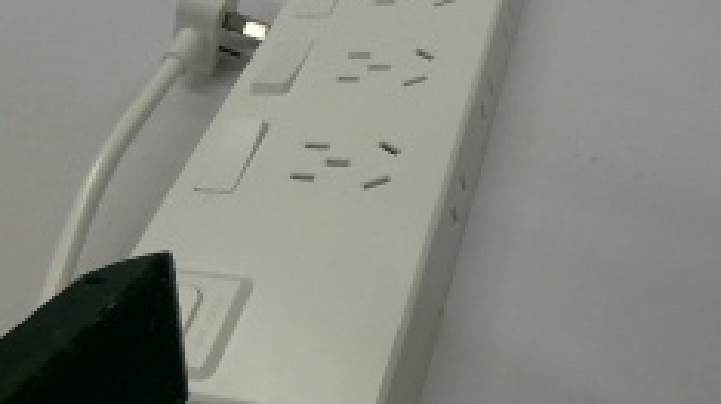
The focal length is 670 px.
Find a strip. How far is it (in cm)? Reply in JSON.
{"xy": [358, 152], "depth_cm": 19.9}
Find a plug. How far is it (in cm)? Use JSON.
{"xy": [211, 13], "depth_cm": 25.3}
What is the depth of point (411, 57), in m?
0.22
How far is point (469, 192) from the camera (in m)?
0.21
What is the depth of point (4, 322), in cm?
21.3
